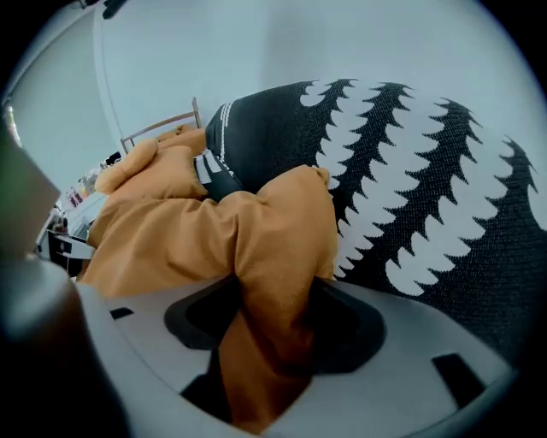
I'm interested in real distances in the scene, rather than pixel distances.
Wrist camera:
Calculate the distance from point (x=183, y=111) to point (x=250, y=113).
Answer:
Roughly 1.254 m.
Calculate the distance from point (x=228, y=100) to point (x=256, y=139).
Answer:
Roughly 0.558 m.
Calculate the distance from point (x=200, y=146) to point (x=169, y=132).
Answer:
Roughly 0.409 m.
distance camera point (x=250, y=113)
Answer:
About 0.274 m from the camera.
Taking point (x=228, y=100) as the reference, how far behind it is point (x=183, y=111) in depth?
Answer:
0.344 m farther.
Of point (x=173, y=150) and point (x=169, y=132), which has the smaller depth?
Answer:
Point (x=173, y=150), by the look of it.
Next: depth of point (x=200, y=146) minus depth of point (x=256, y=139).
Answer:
Point (x=200, y=146) is farther by 0.413 m.
